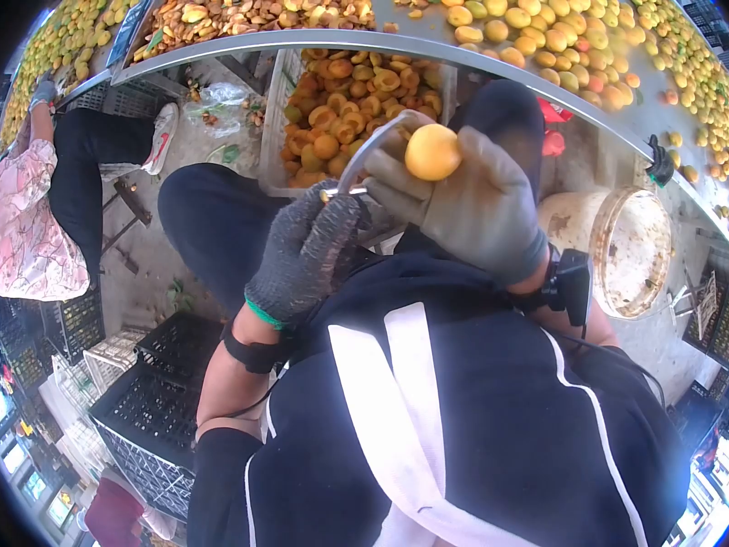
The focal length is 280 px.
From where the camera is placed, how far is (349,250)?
0.240 metres

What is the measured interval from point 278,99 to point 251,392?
52.1 centimetres

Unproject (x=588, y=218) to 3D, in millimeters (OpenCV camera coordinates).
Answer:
(525, -131, 497)

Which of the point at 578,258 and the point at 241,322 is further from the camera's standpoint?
the point at 241,322

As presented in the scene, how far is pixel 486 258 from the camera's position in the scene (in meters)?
0.210

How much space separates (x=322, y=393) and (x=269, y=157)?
465mm

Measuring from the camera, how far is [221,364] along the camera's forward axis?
0.257 m

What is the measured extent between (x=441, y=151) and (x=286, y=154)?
45.4 cm

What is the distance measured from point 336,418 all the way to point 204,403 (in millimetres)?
207

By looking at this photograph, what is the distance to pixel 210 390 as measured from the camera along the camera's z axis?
0.859 feet

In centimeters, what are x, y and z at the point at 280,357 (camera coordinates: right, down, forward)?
(-9.0, 8.8, 27.6)

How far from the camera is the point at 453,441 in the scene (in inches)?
5.21

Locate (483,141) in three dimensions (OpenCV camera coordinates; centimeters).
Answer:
(8.3, -9.3, 16.9)

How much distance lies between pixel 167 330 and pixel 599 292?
1.262 m

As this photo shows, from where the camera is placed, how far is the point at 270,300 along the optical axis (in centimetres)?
22.5

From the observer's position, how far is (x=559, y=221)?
2.013ft

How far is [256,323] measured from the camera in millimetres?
240

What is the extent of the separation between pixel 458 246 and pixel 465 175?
0.190 feet

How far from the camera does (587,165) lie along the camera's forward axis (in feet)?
2.413
